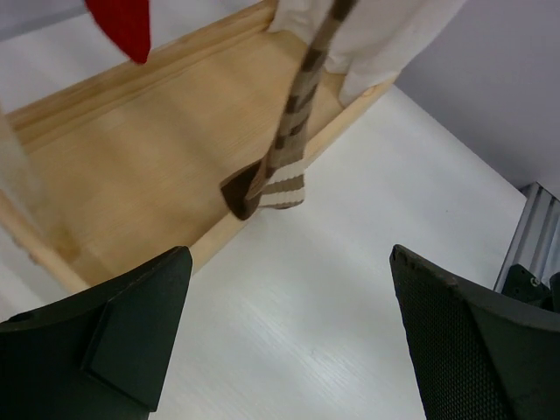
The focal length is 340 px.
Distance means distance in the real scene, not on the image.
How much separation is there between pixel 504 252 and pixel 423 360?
523 mm

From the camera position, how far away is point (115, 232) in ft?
1.182

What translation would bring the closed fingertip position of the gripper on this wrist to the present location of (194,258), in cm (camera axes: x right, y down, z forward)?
(-8.8, 2.7, 18.0)

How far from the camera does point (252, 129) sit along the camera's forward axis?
480 mm

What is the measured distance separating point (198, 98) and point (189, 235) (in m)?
0.204

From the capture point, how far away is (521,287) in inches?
19.82

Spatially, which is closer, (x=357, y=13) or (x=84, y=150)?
(x=84, y=150)

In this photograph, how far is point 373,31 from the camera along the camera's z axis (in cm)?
51.7

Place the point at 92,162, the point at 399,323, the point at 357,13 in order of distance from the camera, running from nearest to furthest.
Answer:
1. the point at 92,162
2. the point at 399,323
3. the point at 357,13

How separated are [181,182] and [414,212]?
1.111ft

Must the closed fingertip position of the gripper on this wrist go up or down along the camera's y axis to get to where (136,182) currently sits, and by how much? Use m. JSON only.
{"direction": "up", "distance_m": 0.051}

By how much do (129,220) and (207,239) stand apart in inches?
3.88

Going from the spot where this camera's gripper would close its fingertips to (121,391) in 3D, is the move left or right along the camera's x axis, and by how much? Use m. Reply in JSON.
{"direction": "left", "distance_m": 0.045}

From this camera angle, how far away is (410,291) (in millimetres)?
124

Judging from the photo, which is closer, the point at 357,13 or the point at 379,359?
the point at 379,359

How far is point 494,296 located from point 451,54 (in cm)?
63.1

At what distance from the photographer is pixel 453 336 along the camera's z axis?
0.299ft

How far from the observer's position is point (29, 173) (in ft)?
0.674

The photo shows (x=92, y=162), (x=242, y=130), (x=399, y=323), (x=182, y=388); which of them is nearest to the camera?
(x=182, y=388)

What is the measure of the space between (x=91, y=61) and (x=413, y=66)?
543 millimetres

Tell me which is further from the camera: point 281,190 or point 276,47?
point 276,47

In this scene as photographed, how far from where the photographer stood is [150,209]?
1.258 ft

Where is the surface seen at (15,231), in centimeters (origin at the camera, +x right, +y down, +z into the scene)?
(-22.9, 1.8, 28.8)

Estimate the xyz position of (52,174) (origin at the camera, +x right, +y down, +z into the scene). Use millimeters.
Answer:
(-250, -39, 364)

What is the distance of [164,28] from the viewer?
0.519m

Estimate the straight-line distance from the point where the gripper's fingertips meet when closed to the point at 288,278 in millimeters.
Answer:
263

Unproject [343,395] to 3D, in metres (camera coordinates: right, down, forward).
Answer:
(0.064, 0.199, 0.366)
